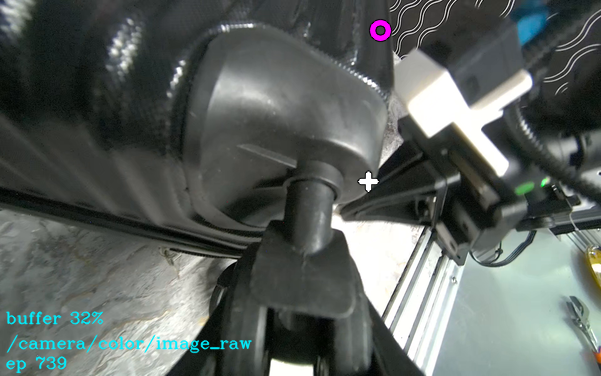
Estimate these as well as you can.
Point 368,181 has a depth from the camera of 7.1 centimeters.
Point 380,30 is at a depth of 6.6 centimeters.
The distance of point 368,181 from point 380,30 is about 4.4 centimeters.
